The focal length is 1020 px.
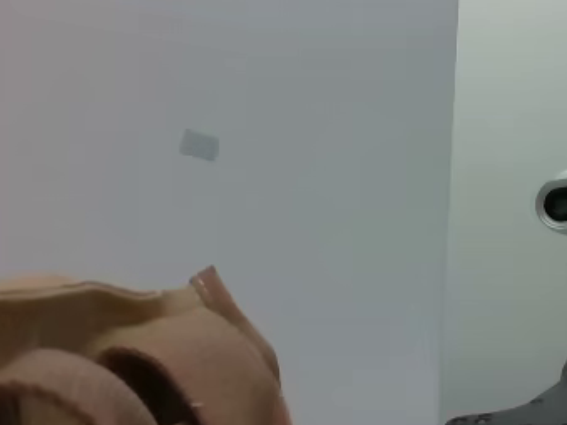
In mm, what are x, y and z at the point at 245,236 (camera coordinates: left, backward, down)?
(32, -841, 20)

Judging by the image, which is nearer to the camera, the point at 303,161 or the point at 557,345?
the point at 303,161

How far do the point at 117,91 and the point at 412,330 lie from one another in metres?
0.313

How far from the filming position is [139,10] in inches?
33.38

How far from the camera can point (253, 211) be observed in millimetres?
839

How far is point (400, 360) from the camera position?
2.719 ft

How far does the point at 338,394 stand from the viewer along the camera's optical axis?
0.834m

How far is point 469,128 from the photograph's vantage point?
1931 mm

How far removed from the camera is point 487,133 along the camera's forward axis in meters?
1.924

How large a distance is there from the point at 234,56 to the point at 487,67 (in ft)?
3.846

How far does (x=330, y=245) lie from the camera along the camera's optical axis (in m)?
0.832

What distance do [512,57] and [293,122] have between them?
1.180 meters

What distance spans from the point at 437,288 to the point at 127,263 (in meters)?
0.256

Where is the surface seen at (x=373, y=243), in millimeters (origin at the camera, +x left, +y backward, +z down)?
(-74, -828, 25)

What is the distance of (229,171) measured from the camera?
0.841 meters

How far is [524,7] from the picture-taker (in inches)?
74.93

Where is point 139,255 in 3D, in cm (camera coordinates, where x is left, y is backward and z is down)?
(11.9, -85.3, 3.5)

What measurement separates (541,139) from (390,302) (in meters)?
1.171

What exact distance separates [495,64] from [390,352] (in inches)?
47.23

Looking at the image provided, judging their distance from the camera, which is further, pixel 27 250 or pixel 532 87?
pixel 532 87
